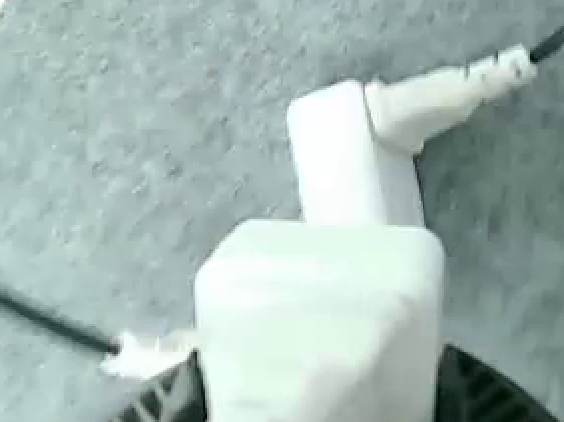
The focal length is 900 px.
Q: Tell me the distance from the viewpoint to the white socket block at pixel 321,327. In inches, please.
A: 4.4 in, roughly.
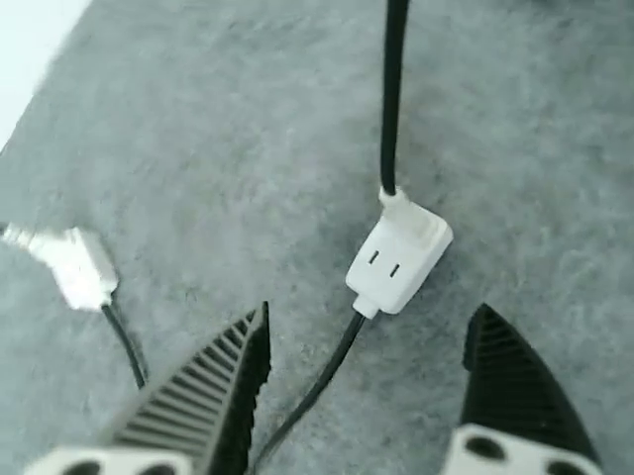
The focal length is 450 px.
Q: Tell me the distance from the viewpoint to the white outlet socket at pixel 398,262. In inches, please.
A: 7.0 in, roughly.
